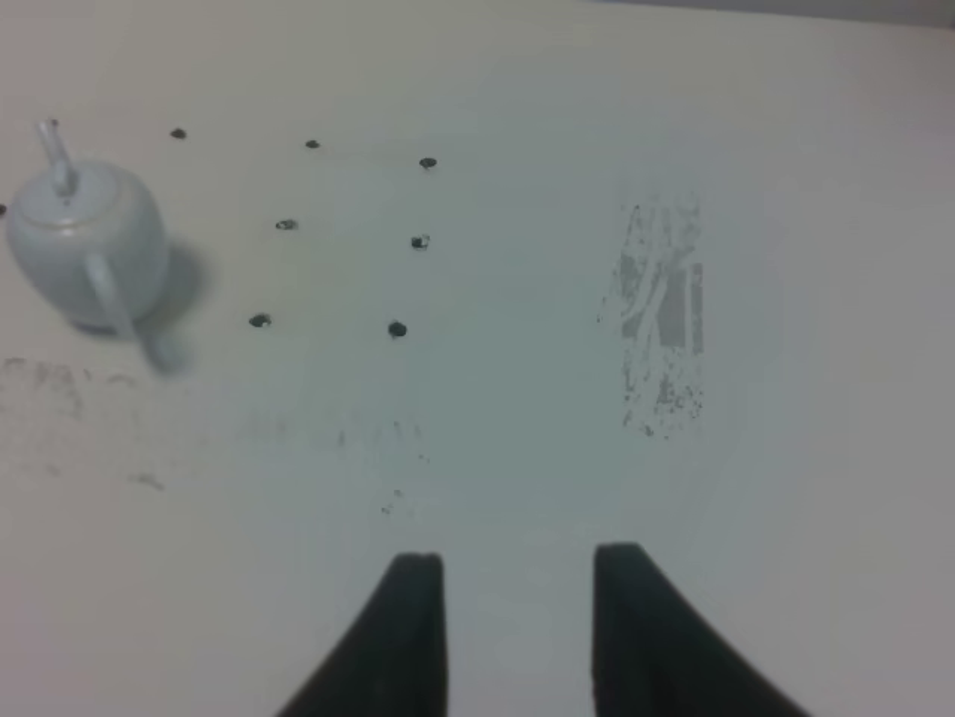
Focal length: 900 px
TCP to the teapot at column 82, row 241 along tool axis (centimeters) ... 30.6
